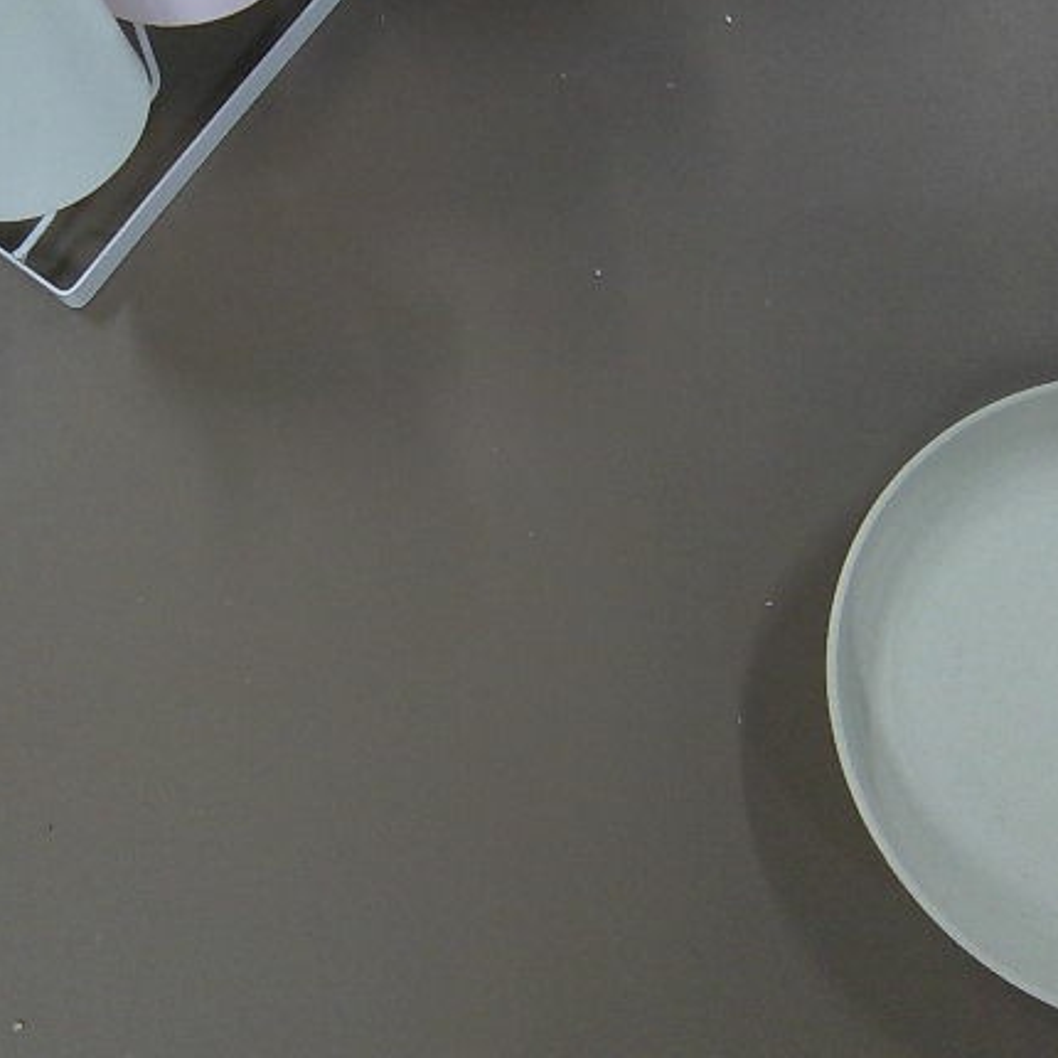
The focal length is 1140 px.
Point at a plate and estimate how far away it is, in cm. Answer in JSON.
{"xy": [992, 677], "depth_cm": 36.7}
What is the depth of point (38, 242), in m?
0.415
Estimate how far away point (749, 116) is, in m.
0.412
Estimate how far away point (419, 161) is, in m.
0.416
